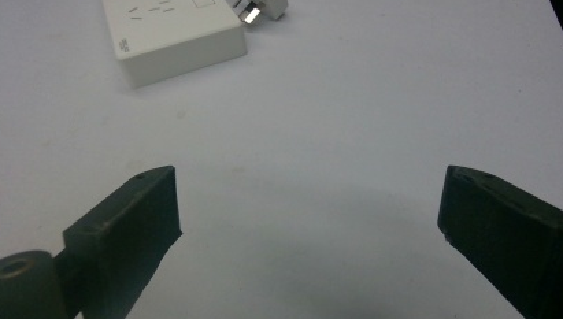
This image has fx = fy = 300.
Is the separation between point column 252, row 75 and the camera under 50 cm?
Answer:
Yes
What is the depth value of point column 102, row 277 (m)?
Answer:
0.060 m
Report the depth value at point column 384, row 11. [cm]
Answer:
25.6 cm
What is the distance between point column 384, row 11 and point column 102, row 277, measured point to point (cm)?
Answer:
27.8 cm
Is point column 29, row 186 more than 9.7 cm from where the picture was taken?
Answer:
Yes
